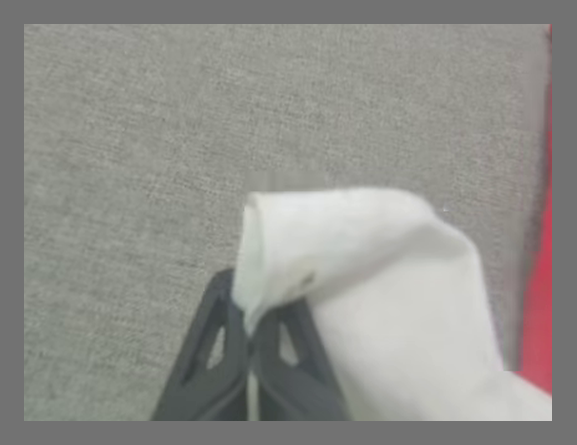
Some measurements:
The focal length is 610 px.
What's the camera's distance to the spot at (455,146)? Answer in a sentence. It's 9.0 inches away.
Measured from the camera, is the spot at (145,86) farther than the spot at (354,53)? nope
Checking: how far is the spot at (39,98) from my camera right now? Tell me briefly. 7.6 inches or so.
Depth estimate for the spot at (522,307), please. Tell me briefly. 7.2 inches or so.
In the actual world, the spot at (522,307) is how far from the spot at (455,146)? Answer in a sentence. I get 2.8 inches.
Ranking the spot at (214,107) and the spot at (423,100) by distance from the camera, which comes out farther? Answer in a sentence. The spot at (423,100) is the farther one.
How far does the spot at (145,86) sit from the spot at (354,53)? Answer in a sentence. It's about 3.8 inches.
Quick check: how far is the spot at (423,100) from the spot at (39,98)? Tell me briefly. approx 5.6 inches
